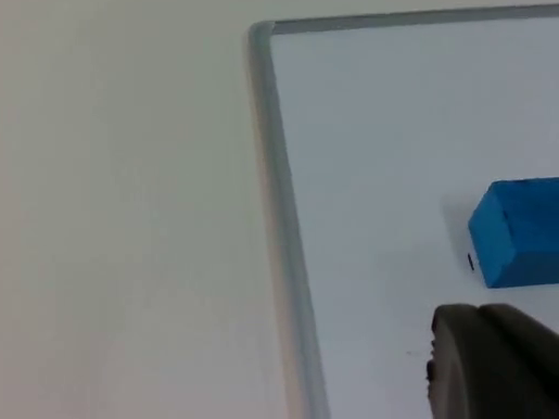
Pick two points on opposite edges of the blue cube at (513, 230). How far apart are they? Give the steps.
Real size ≈ 6.5 cm
Opposite edges: (513, 180), (513, 286)
Apparent size = 286 - 180 = 106 px
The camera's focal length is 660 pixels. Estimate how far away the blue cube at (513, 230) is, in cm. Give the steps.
Distance = focal length × real size / apparent size = 660 × 6.5 / 106 = 40.5 cm
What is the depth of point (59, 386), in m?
0.378
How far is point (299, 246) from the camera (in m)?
0.433
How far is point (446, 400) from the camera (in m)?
0.110
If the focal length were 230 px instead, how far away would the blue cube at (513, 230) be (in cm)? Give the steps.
Distance = focal length × real size / apparent size = 230 × 6.5 / 106 = 14.1 cm
